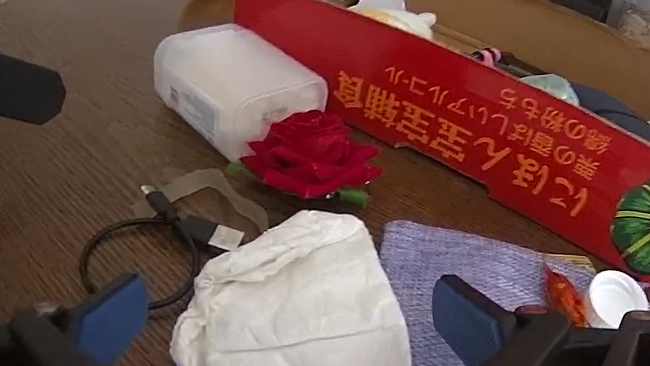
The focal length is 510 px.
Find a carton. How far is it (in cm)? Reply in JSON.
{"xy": [496, 120], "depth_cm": 23.5}
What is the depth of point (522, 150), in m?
0.233
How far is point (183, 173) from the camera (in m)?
0.248
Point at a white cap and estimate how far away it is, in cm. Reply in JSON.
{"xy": [615, 296], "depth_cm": 17.4}
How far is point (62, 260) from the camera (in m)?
0.191
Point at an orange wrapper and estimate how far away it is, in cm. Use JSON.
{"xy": [564, 296], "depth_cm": 17.5}
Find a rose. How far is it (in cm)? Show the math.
Position in the image: (312, 157)
Edges: (249, 170), (354, 143)
Apparent span = sqrt((354 - 249)^2 + (170 - 143)^2) = 108 px
Actual span: about 5.0 cm
Depth = focal length * actual span / apparent span = 510 * 5.0 / 108 = 23.6 cm
